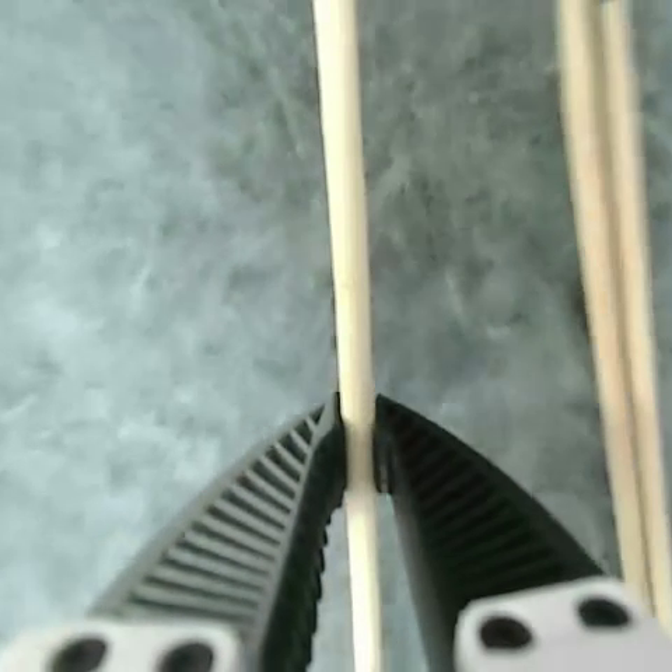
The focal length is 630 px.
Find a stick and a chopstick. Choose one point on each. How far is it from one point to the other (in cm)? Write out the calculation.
Stick: at (353, 349), depth ≈ 12.2 cm
Chopstick: at (598, 101), depth ≈ 12.5 cm
Gap across the image ≈ 6.8 cm
Depth gap = 12.5 - 12.2 = 0.3 cm
Total distance = √(gap across the image² + depth gap²) = √(6.8² + 0.3²) = 6.8 cm
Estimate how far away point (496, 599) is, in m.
0.08
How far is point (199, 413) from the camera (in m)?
0.15
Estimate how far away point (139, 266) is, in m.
0.14
